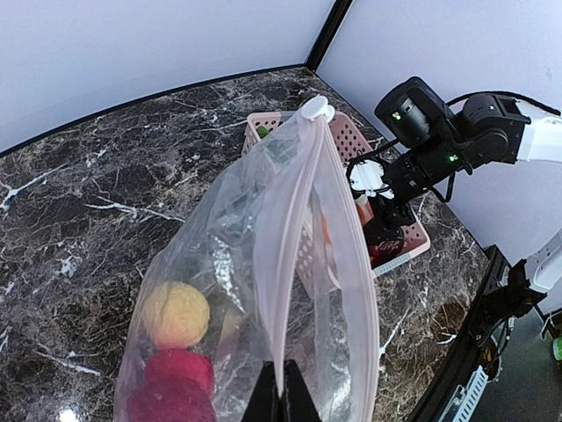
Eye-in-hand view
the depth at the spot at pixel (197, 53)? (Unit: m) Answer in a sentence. The camera is separated from the spot at pixel (197, 53) by 0.547 m.
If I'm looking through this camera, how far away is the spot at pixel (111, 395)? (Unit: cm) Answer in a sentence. The distance from the camera to the spot at pixel (111, 395) is 26.2 cm.
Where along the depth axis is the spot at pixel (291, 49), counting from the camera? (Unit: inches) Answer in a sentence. The spot at pixel (291, 49) appears at a camera distance of 28.7 in.
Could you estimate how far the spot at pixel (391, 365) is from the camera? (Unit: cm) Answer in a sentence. From the viewpoint of this photo, the spot at pixel (391, 365) is 38.7 cm away.
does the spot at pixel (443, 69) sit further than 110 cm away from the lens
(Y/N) N
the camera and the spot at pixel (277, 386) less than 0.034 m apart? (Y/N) N
